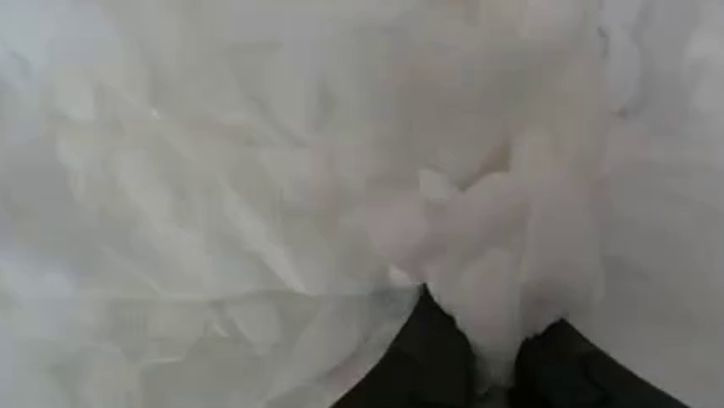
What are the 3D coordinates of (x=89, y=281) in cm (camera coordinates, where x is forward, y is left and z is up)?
(13.0, 6.0, -1.7)

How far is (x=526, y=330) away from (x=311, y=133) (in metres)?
0.06

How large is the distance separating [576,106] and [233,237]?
0.252ft

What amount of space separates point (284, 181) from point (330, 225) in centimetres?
1.4

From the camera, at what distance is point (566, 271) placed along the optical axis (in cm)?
9.9

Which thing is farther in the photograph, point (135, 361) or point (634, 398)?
point (135, 361)

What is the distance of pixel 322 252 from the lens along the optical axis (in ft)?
0.39

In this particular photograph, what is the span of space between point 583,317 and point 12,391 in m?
0.13

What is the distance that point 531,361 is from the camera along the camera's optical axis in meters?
0.07

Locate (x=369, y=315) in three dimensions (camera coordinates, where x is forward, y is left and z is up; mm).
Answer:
(114, -2, -23)

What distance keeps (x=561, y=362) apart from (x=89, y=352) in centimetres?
10.9

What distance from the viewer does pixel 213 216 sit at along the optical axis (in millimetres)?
123

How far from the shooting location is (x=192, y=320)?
4.97 inches

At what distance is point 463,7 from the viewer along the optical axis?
0.11 metres

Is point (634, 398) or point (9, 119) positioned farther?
point (9, 119)

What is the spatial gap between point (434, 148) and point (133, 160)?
0.07 m

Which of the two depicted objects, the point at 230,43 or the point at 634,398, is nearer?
the point at 634,398

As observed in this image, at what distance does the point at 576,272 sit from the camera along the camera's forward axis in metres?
0.10

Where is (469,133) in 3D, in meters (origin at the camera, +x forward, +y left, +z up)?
(0.111, -0.022, 0.014)

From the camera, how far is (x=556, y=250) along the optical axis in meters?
0.10

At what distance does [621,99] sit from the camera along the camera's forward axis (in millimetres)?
104
